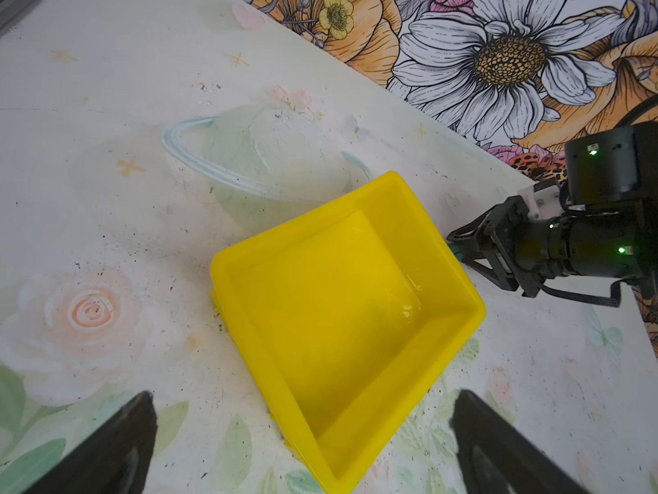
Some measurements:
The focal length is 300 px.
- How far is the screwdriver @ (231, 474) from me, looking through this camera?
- I can't answer that: there isn't a screwdriver in the photo.
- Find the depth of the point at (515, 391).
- 42.7 centimetres
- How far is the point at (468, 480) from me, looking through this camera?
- 9.3 centimetres
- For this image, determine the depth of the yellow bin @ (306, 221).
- 26.5 centimetres
